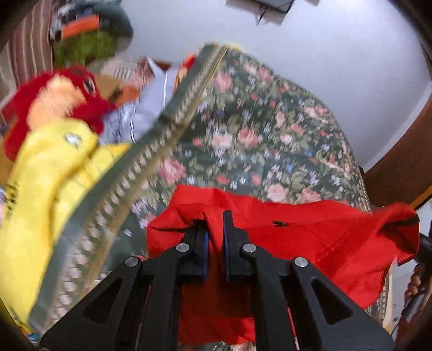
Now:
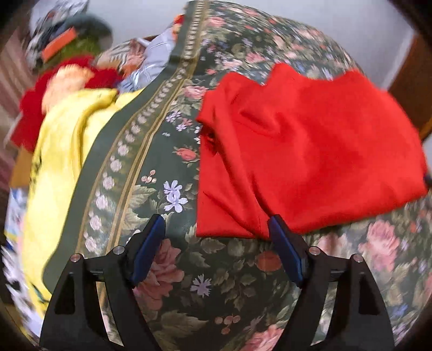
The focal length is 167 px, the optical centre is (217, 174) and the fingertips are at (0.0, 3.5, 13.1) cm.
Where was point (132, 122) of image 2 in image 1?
[98, 210]
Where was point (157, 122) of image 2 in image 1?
[122, 212]
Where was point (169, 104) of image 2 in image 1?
[140, 184]
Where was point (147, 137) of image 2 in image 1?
[110, 233]
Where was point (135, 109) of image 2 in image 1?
[105, 189]
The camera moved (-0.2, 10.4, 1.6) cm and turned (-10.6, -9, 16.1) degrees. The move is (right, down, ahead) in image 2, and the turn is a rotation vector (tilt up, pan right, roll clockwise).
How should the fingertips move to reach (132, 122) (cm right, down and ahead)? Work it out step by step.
Same point in image 1: (98, 210)
Lens distortion: too large to triangulate
Depth ≈ 16.6 cm
Right of the camera ≈ -9.6 cm
Down from the camera ≈ -6.0 cm
Offset = (right, down, depth) - fingertips = (-9.6, -6.0, 16.6) - (0.0, 3.5, 13.1) = (-9.6, -9.5, 3.5) cm
Between the fingers? no
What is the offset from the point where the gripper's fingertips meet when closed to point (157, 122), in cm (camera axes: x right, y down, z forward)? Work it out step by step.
Same point in image 1: (122, 212)
Lens distortion: too large to triangulate
Depth ≈ 19.0 cm
Right of the camera ≈ -7.4 cm
Down from the camera ≈ -6.5 cm
Offset = (right, down, depth) - fingertips = (-7.4, -6.5, 19.0) - (0.0, 3.5, 13.1) = (-7.4, -10.0, 5.9) cm
Between the fingers? no
